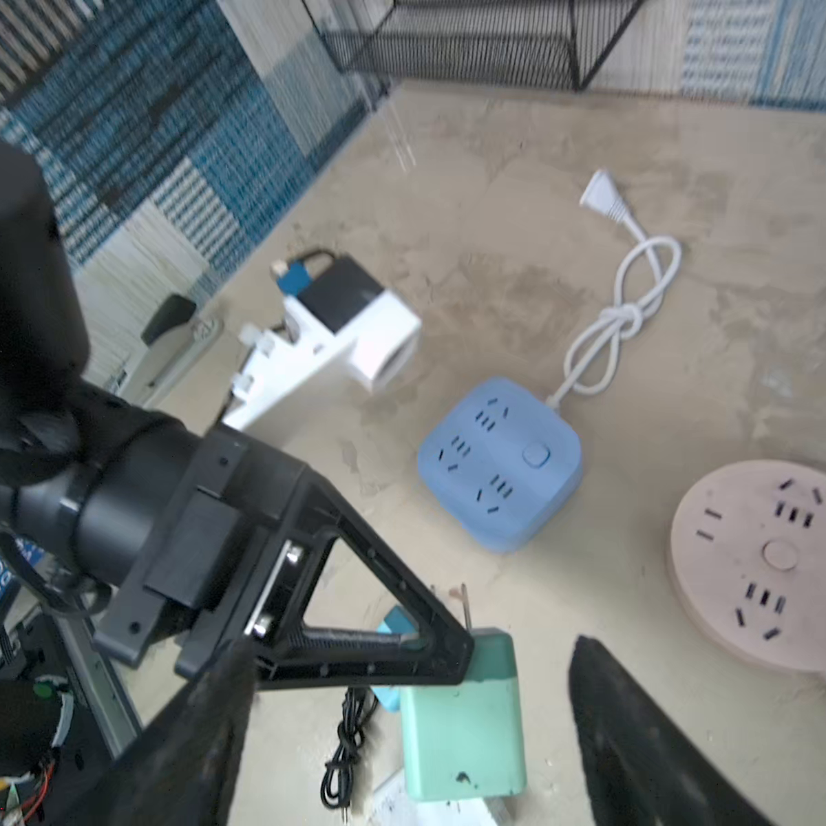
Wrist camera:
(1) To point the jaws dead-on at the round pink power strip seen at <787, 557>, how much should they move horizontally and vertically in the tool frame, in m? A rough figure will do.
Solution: Right: 0.19 meters and down: 0.08 meters.
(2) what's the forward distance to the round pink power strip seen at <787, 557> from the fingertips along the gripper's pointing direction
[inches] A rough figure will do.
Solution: 5 inches.
